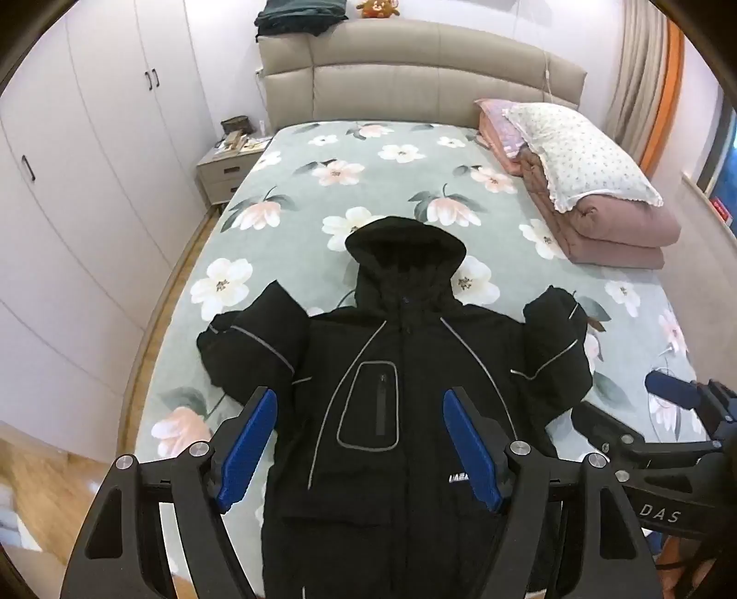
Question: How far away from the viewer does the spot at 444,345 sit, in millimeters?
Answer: About 544mm.

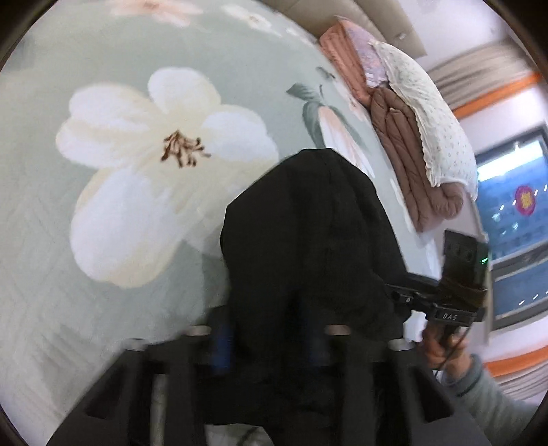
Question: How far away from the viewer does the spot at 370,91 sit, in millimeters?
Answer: About 599mm.

